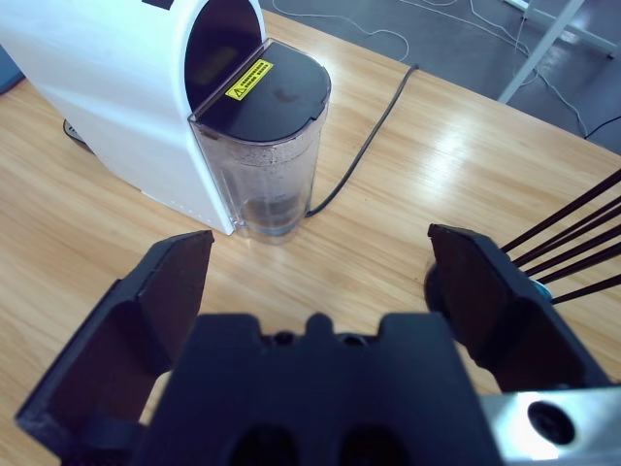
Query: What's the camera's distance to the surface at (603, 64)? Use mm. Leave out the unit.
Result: 2023
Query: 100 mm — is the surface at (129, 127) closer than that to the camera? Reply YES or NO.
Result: NO
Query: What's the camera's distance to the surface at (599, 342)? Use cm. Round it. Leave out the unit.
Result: 32
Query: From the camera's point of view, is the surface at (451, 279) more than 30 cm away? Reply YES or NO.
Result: NO
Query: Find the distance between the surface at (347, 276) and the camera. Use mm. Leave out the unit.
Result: 331
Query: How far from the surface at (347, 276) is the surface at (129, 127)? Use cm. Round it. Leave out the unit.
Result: 25
